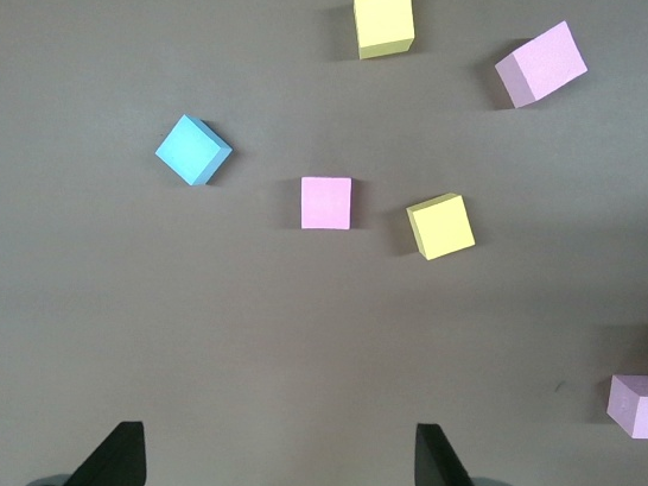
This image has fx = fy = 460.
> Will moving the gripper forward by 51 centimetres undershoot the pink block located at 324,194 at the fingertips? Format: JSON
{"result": false}
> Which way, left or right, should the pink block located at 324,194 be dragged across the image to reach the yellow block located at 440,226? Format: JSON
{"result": "right"}
